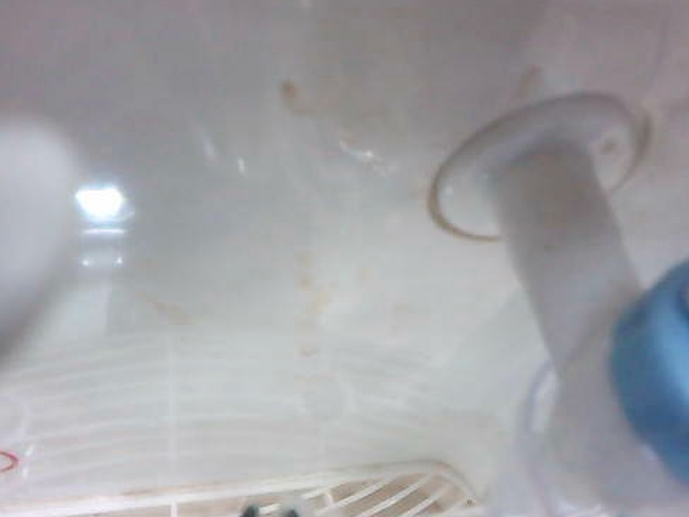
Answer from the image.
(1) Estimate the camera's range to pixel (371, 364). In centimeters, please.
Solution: 15.7 cm.
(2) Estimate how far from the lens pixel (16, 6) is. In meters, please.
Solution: 0.063 m or so.
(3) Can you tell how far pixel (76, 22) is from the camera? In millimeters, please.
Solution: It's roughly 65 mm from the lens.
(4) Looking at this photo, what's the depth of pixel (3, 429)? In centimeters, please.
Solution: Its depth is about 15.5 cm.
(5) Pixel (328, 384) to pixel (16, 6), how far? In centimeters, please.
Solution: Just about 12.0 cm.
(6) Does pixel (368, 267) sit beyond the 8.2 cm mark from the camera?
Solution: Yes.
